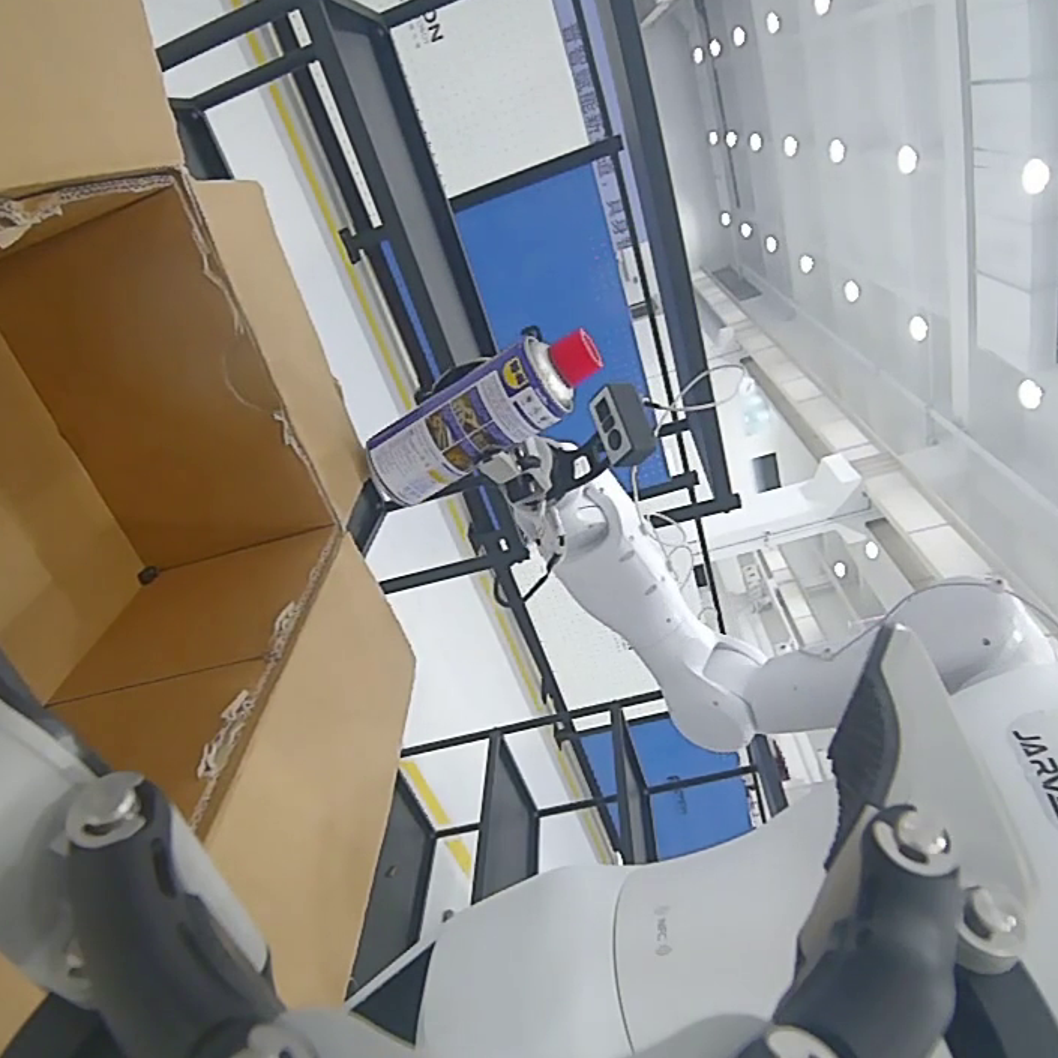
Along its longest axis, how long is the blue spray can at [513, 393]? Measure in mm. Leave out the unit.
199
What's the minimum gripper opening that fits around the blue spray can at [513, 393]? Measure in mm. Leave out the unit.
63
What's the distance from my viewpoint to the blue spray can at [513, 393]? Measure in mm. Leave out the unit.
537
